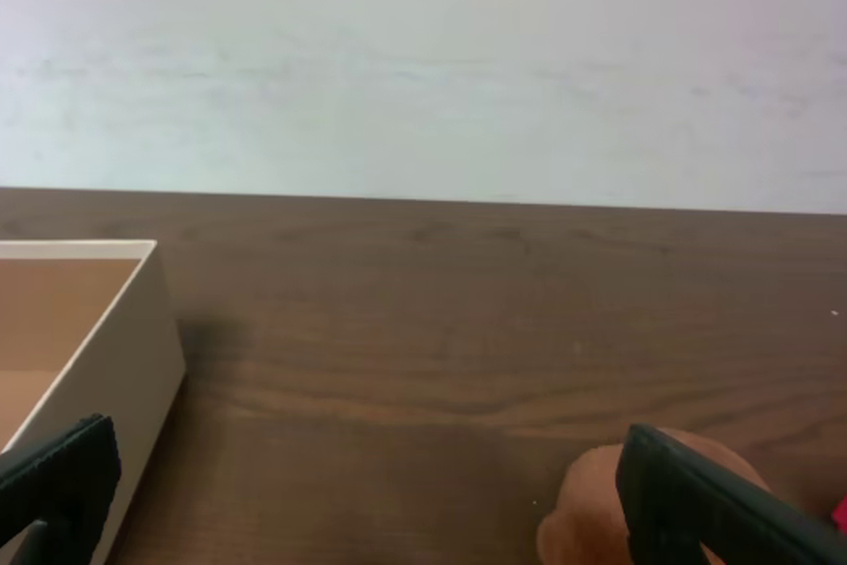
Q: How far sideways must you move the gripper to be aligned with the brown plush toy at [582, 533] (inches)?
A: 3.6 to the right
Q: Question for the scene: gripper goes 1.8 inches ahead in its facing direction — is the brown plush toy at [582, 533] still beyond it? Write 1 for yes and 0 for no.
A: 1
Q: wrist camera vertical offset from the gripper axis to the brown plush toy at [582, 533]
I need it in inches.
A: 4.6 down
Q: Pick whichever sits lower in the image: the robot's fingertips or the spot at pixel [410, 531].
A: the spot at pixel [410, 531]
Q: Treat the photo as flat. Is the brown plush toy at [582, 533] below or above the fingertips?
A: below
